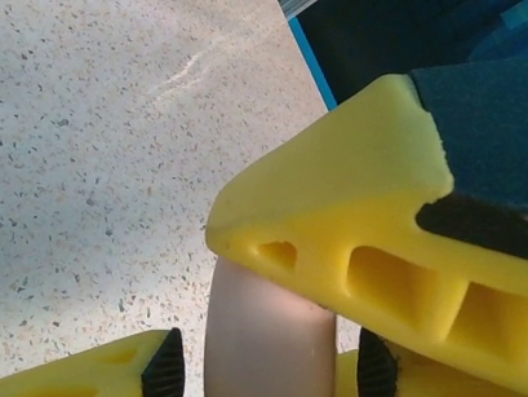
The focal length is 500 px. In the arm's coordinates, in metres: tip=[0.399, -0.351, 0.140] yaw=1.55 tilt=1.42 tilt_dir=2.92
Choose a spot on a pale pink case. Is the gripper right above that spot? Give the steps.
Pale pink case: pixel (265, 361)
Going straight down, the gripper lands: below the picture
Gap right in the picture ≈ -0.016 m
Gap up in the picture ≈ -0.010 m, ignoring height (the point only appears above the landing spot because of the viewpoint)
Picture right, in the arm's axes = (cos(yaw), sin(yaw)) = (cos(1.55), sin(1.55)) = (0.021, 1.000)
Picture up, in the arm's axes = (-sin(yaw), cos(yaw)) = (-1.000, 0.021)
Move = gap right × picture right + gap up × picture up = -0.016 × (0.021, 1.000) + (-0.010) × (-1.000, 0.021) = (0.010, -0.016) m
Target = tip + move = (0.399, -0.351) + (0.010, -0.016) = (0.409, -0.367) m
Distance to move = √(0.010² + (-0.016)²) = 0.019 m
Lined up (within 0.02 m)? 0.019 < 0.02, so yes
